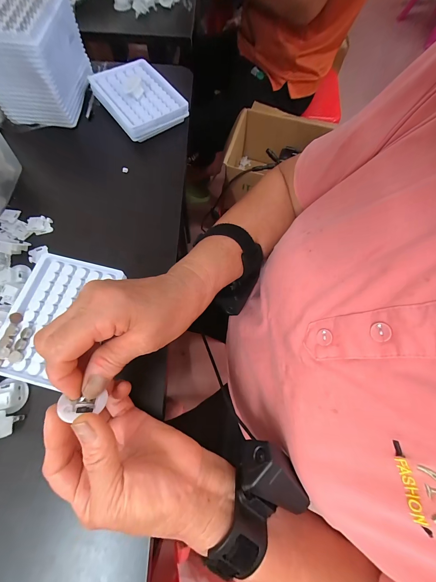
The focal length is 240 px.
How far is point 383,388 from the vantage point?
15.7 cm

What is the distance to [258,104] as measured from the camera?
0.658 m

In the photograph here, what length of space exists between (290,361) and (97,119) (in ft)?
1.406

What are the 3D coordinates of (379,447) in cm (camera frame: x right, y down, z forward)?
(10.2, 9.8, 15.2)

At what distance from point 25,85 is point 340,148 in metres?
0.397

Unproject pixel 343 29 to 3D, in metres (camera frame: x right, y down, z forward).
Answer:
(0.330, -0.689, 0.637)

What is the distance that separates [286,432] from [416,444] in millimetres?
94

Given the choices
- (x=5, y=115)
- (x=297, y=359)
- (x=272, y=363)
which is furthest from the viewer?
(x=5, y=115)

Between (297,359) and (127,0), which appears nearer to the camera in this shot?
(297,359)

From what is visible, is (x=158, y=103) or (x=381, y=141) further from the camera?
(x=158, y=103)

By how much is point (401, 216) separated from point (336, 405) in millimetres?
139

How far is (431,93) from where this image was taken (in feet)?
0.523

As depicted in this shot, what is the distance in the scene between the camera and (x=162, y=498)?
0.550ft

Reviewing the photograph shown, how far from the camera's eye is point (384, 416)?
0.154 meters

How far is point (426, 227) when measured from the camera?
0.150 meters

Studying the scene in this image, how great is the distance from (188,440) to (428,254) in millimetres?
222

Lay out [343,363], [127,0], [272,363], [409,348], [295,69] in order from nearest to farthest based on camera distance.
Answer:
[409,348] < [343,363] < [272,363] < [127,0] < [295,69]

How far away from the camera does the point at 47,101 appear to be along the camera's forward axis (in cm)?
32.9

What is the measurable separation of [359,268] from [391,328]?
0.048 m

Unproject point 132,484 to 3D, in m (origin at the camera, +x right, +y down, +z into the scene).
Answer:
(-0.058, 0.132, 0.165)

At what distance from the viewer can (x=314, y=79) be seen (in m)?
0.687

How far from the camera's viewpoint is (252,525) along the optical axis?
18.5 centimetres

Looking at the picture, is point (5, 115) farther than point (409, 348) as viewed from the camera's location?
Yes
